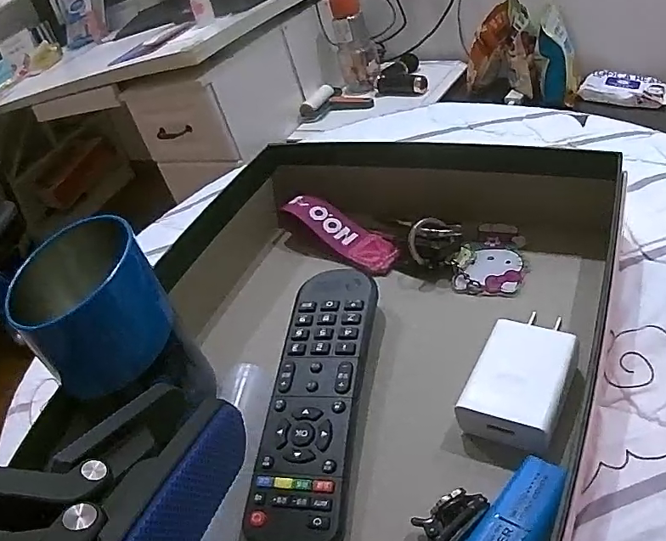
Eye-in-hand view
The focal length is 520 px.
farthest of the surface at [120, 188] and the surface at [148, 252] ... the surface at [120, 188]
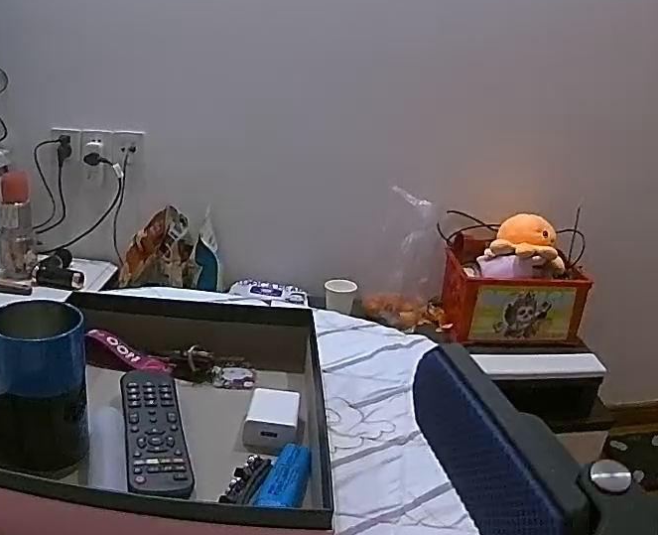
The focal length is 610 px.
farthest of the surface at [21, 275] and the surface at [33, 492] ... the surface at [21, 275]
